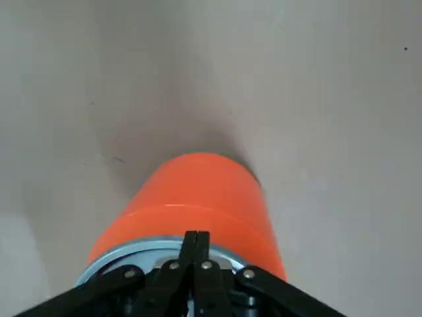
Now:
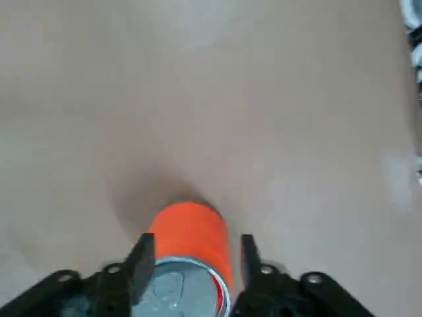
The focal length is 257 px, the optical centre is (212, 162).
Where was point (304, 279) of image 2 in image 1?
on the gripper
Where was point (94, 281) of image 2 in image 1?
on the gripper
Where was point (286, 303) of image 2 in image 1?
on the gripper
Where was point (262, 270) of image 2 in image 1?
on the gripper
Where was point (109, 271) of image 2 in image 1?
on the gripper
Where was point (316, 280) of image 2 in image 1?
on the gripper
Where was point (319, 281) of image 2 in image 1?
on the gripper
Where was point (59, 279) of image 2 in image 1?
on the gripper
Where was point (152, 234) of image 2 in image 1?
on the gripper
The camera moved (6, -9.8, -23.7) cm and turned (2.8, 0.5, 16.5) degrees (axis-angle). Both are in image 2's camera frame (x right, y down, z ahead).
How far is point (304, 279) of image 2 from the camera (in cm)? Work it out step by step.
Same point in image 1: it moves with the camera, so can't triangulate
Estimated depth ≈ 10.1 cm
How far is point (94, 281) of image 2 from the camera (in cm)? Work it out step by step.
Same point in image 1: it moves with the camera, so can't triangulate
Estimated depth ≈ 10.5 cm
